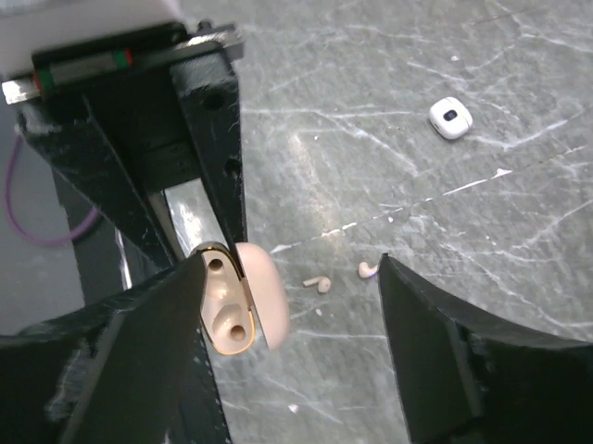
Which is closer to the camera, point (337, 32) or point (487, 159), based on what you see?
point (487, 159)

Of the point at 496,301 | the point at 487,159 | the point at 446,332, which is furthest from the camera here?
the point at 487,159

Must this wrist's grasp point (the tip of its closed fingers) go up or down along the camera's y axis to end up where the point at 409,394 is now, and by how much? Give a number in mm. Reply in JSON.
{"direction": "down", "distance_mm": 32}

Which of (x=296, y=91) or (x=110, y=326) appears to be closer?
(x=110, y=326)

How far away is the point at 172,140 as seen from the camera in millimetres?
160

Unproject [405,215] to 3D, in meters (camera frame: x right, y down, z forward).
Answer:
(0.127, -0.006, 0.453)

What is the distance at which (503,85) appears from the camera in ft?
1.64

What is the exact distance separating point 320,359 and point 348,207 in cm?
18.2

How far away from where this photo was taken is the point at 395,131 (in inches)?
18.93

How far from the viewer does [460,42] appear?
517mm

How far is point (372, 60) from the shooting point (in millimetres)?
508

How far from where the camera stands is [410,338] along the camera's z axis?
105 mm

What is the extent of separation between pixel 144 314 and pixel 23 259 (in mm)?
448

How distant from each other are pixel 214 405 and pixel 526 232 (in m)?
0.42

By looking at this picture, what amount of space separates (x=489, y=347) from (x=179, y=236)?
16.68 inches

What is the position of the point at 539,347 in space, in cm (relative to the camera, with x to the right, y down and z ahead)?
(3.7, 2.0, 5.7)

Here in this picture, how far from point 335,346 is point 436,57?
414 mm

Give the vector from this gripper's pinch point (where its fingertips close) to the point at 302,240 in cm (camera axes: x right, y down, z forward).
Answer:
(0.4, 0.7, 29.4)

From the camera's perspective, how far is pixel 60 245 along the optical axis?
43.6 cm

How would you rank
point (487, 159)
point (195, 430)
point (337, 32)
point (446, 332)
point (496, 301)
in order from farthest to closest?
point (337, 32) → point (487, 159) → point (496, 301) → point (195, 430) → point (446, 332)

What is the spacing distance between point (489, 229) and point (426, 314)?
16.20 inches

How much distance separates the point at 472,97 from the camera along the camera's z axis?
495 mm

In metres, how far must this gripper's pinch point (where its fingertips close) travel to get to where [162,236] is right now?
0.06

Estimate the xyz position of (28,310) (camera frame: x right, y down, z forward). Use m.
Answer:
(-0.319, 0.105, 0.418)

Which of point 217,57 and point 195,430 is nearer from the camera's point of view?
point 217,57

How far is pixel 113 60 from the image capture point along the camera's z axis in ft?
0.39

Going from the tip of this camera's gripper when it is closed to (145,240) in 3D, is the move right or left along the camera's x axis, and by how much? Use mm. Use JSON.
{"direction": "left", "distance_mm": 62}
